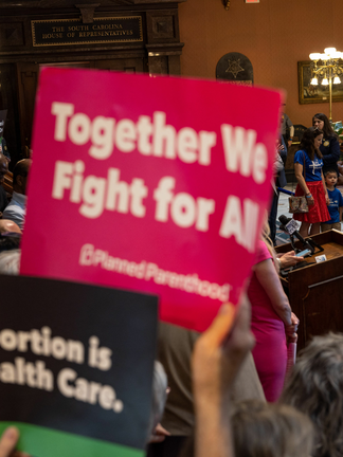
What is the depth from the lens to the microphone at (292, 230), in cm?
402.3
